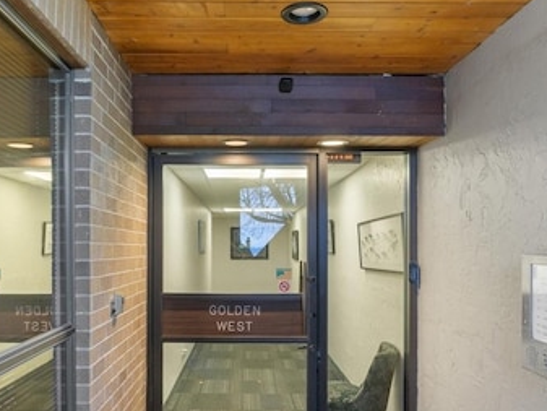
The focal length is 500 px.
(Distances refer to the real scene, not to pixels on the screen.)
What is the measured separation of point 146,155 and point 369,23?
1.54m

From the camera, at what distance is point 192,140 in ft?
9.66

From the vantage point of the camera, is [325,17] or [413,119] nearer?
[325,17]

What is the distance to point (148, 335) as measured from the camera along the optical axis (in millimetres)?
3030

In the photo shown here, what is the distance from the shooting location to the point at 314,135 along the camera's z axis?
2.88 metres

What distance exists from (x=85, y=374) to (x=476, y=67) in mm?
2281

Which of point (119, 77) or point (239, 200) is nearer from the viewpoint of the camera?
point (119, 77)

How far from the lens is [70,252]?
1.95 m

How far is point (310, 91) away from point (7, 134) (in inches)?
68.4

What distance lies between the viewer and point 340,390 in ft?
10.4

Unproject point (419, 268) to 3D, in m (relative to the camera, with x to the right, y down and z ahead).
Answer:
(0.89, 0.40, 3.13)

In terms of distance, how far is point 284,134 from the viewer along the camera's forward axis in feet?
9.37

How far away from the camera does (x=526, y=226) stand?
2.04m

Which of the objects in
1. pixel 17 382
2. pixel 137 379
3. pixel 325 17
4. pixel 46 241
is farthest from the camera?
pixel 137 379

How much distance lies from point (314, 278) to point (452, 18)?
5.24 feet

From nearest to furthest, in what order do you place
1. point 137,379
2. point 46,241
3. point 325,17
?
point 46,241 < point 325,17 < point 137,379

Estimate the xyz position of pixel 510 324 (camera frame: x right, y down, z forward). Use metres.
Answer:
(0.98, 0.50, 2.12)

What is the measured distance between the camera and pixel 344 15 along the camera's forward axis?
218 cm

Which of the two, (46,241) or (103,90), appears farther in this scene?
(103,90)

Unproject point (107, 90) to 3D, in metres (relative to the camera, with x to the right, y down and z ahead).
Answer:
(-0.77, -0.52, 2.31)

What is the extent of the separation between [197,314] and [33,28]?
1931 millimetres

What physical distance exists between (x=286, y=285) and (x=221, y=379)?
769 millimetres

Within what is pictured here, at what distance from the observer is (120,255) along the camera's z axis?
8.08 feet
